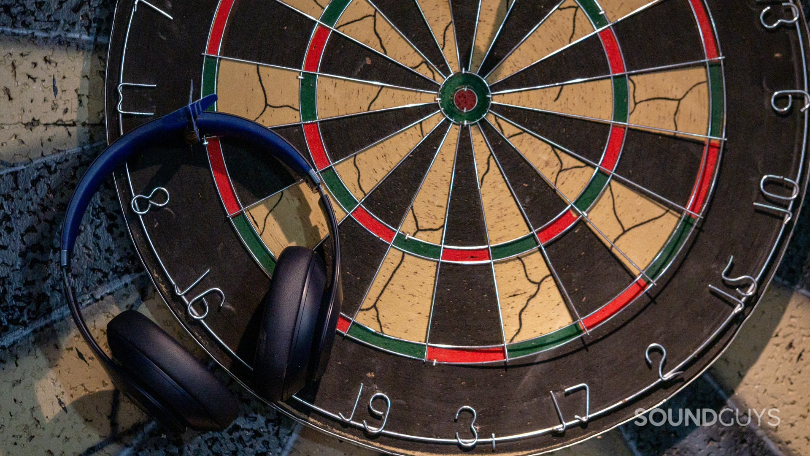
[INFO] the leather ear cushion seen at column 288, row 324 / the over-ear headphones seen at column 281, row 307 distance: 1.0 cm
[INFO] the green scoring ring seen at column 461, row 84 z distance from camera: 45.2 cm
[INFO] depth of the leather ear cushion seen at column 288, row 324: 38.4 cm
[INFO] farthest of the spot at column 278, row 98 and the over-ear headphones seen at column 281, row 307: The spot at column 278, row 98
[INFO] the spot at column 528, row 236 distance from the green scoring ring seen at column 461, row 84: 10.7 cm
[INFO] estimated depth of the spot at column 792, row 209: 44.1 cm
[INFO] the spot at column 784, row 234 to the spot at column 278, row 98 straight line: 33.2 cm
